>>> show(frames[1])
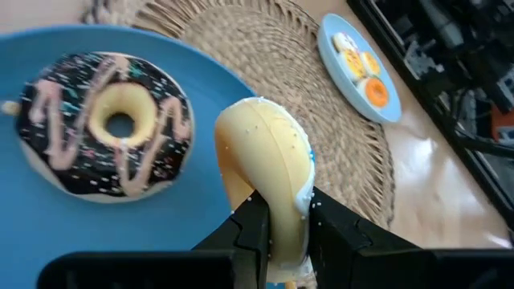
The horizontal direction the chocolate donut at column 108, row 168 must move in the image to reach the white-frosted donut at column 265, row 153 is right.
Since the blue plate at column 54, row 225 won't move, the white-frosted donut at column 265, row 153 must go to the left in the image to meet it.
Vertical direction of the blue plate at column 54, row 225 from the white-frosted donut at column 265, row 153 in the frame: down
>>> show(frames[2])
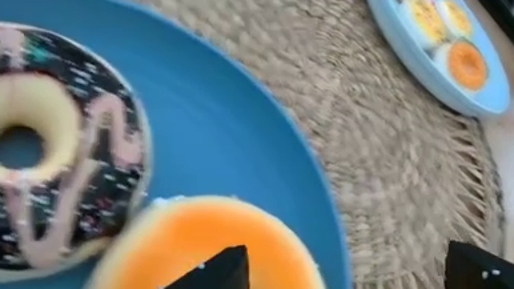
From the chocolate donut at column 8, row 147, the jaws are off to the right as seen in the photo.
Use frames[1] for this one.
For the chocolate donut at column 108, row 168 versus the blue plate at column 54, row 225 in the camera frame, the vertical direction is up.
